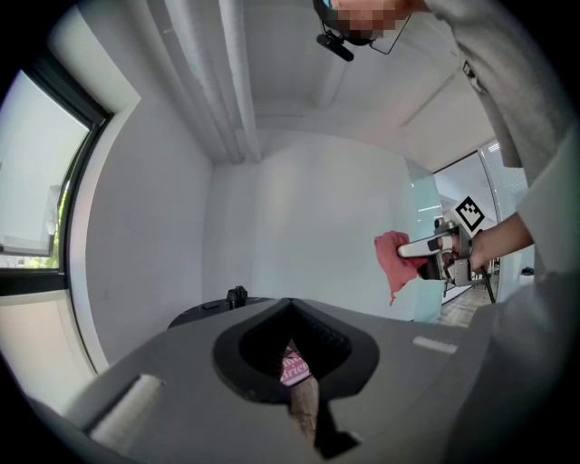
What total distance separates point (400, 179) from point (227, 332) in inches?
89.10

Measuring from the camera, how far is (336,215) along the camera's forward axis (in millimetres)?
1328

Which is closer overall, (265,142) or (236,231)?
(236,231)

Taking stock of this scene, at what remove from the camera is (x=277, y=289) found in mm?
1192

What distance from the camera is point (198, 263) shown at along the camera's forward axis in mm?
1153

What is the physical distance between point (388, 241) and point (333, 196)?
122.5 centimetres

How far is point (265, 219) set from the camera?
4.205ft

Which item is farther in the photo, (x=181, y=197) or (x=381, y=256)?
(x=181, y=197)

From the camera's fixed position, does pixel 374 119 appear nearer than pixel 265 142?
No

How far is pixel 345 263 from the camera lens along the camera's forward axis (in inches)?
49.73

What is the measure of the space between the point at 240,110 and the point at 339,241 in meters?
1.379

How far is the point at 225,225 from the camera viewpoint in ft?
4.120

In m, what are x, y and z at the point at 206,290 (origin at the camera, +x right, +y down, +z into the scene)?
(-0.809, 0.567, 1.153)

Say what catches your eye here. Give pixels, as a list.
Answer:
- book (293, 367)

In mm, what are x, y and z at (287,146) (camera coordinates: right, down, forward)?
(-20, -1008, 1447)

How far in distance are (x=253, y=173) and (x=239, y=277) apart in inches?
41.86

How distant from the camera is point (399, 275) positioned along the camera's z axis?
0.196 m

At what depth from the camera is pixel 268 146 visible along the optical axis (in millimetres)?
1437
